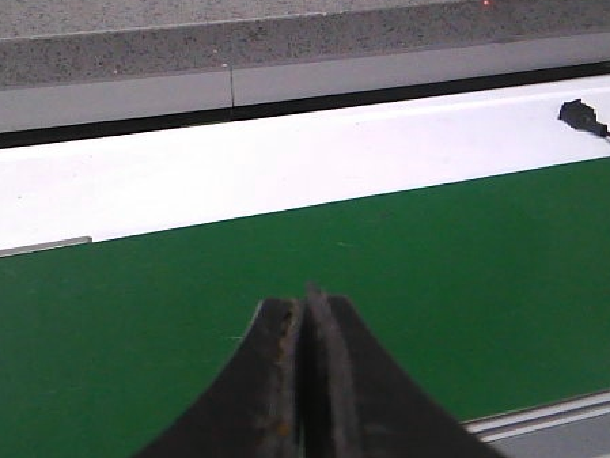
i need the depth for point x=569, y=112 -> 56.7 centimeters
i need the depth for point x=540, y=136 -> 55.9 centimeters
i need the depth for point x=261, y=383 -> 8.8 centimeters
i need the depth for point x=292, y=90 -> 56.9 centimeters
